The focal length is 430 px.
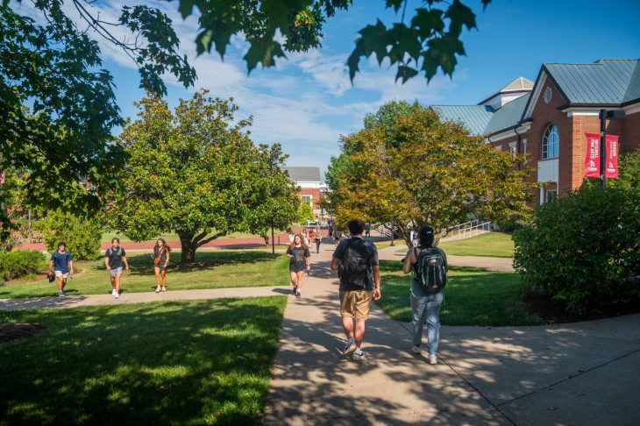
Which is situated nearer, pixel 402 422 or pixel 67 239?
pixel 402 422

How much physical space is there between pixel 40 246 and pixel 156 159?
24493 millimetres

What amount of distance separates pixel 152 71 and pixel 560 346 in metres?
7.57

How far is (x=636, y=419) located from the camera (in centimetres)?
373

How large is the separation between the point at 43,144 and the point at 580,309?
354 inches

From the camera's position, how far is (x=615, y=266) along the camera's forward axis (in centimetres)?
734

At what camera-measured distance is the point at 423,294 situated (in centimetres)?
564

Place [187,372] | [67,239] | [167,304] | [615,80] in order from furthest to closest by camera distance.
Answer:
[615,80] → [67,239] → [167,304] → [187,372]

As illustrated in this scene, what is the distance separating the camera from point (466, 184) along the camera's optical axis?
13.9m

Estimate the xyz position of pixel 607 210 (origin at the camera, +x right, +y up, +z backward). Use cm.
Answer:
(493, 4, -745)

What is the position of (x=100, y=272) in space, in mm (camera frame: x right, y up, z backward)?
(-10097, -2721, -19953)

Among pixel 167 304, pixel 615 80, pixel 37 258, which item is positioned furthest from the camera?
pixel 615 80

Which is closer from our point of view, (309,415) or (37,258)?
(309,415)

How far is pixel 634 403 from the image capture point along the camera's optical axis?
4023 mm

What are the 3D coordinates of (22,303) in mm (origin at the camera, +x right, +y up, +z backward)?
(-7828, -2386, -11414)

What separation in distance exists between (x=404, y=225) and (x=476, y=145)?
150 inches

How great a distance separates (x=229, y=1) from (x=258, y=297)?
8699mm

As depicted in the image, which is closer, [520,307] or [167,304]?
[520,307]

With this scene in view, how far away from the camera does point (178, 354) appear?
584 centimetres

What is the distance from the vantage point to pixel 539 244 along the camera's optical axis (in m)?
7.69

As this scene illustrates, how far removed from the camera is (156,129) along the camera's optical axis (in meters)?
19.5

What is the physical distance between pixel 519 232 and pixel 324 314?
13.4 feet

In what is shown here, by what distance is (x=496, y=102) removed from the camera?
4759 cm
